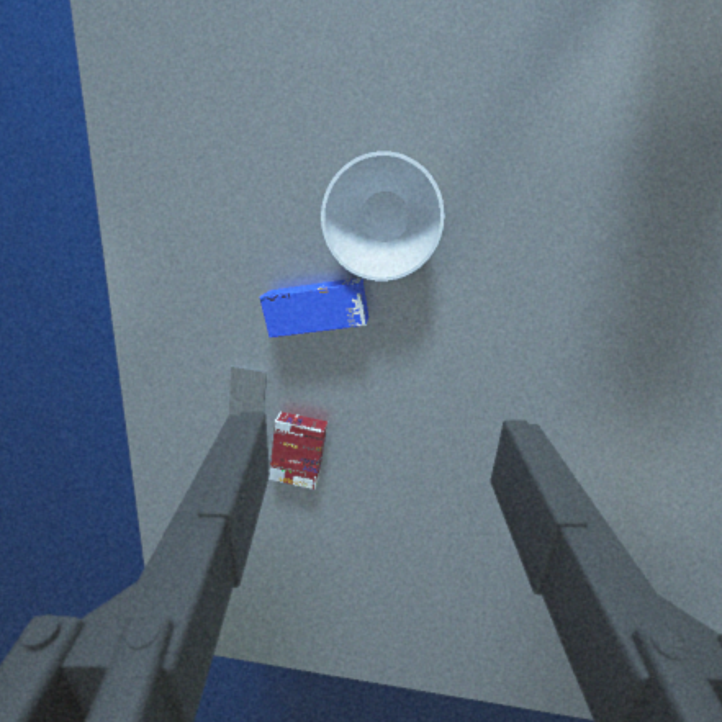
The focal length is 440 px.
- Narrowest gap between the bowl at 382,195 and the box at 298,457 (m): 0.152
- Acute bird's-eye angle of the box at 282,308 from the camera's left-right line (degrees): 9
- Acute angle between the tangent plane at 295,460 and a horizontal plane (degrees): 0
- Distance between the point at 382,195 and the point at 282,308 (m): 0.121
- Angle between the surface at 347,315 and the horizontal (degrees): 0
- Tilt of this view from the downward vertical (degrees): 21
